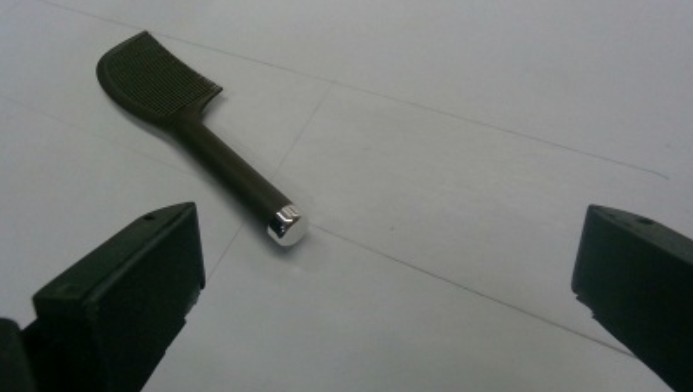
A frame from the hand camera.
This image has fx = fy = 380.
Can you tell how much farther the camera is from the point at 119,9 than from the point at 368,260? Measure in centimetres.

12.3

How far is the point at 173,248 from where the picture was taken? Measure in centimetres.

7.9

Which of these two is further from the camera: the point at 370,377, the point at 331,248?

point at 331,248

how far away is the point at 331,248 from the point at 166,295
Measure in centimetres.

11.8

